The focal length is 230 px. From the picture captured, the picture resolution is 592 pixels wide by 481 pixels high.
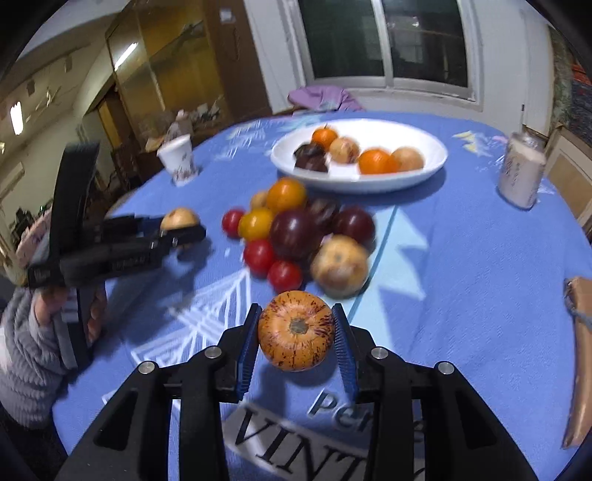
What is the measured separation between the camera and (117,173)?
1493 millimetres

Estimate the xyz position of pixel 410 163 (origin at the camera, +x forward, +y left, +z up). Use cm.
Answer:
(24.1, -13.9, 11.0)

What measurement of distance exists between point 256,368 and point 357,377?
94mm

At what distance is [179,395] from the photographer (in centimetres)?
6.4

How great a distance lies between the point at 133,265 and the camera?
0.133 m

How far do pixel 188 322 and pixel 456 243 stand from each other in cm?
25.5

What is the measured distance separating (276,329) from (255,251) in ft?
0.301

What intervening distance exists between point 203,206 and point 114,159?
6.523ft

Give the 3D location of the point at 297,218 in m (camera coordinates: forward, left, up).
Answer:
(0.161, 0.000, 0.024)

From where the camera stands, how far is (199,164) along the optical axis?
0.464 metres

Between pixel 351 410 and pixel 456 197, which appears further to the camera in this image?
pixel 456 197

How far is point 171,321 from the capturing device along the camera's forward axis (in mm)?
179

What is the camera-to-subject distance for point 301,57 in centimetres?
110.7

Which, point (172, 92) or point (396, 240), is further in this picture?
point (172, 92)

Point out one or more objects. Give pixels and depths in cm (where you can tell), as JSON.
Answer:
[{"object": "brown packet", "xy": [581, 355]}, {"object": "orange speckled fruit", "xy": [296, 331], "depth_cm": 10.1}]

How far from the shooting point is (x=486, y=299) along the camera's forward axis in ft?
0.437

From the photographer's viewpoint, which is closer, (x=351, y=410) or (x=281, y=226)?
(x=351, y=410)

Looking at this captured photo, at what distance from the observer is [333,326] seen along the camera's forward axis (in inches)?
4.22
